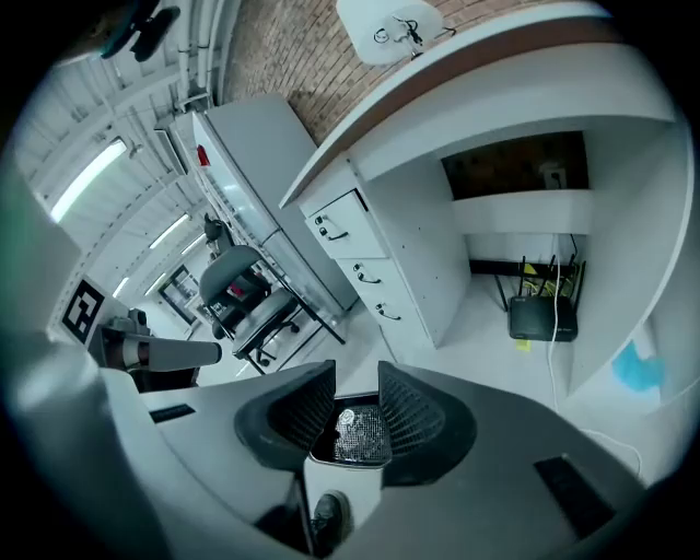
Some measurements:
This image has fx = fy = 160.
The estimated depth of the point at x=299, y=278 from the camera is 105.7 cm.
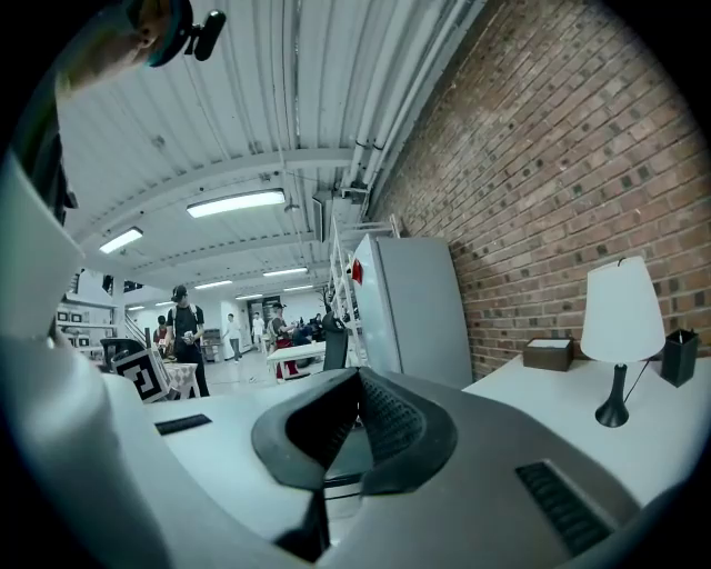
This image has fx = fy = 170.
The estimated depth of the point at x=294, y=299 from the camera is 416.7 cm.
